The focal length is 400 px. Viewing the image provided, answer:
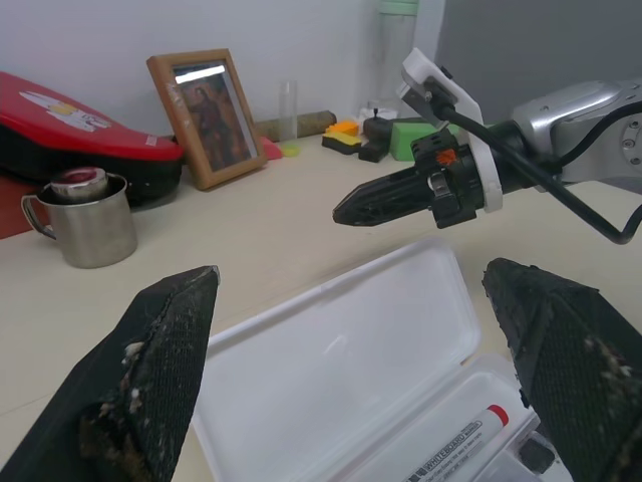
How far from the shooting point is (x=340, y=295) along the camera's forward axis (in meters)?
0.227

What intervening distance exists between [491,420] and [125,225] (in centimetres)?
35.2

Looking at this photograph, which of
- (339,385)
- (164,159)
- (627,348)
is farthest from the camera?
(164,159)

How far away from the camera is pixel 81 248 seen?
1.212 ft

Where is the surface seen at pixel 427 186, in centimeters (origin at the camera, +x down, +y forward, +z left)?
(-4.0, 27.4, -7.5)

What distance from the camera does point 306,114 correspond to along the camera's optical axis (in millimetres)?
775

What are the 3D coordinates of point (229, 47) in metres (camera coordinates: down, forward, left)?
(-0.325, 0.657, 0.148)

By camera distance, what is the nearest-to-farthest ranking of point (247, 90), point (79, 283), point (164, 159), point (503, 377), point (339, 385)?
point (339, 385) < point (503, 377) < point (79, 283) < point (164, 159) < point (247, 90)

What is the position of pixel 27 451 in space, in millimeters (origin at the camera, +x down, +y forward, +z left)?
(28, 53, 39)

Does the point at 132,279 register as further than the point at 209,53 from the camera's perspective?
No

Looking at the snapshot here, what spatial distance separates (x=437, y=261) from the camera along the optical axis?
0.888 ft

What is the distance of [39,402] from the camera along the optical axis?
255 millimetres

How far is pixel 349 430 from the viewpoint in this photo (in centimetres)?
22.5

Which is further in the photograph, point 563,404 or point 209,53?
point 209,53

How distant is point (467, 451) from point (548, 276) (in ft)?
0.621

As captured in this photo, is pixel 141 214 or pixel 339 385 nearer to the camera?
pixel 339 385

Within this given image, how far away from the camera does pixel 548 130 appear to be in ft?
0.811

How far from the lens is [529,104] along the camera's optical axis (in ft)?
0.846

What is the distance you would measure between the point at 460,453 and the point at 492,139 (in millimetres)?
181

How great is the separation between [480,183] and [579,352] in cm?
20.7

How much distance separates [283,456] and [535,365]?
15.6cm

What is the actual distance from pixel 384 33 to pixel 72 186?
64.4 cm

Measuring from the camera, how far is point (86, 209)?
35.2cm
